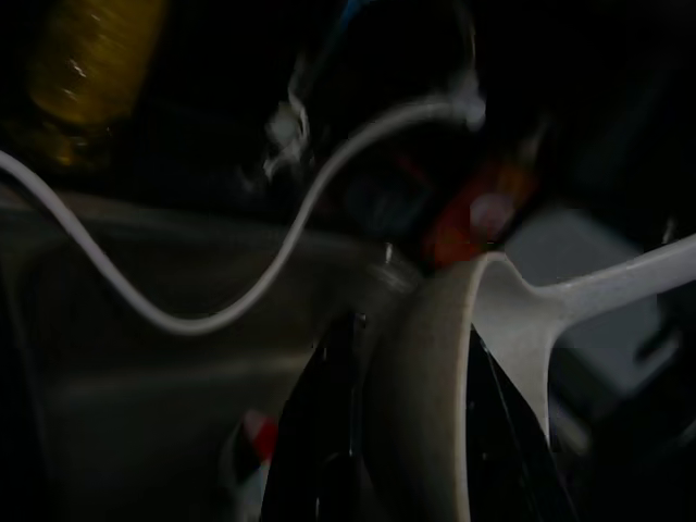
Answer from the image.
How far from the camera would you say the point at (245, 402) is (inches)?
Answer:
22.0
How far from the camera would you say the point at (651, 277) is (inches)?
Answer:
4.5
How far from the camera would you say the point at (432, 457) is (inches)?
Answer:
2.5
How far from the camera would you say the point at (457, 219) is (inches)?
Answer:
27.3
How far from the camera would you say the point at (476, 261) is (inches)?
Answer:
3.4
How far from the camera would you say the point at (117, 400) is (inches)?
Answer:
17.7
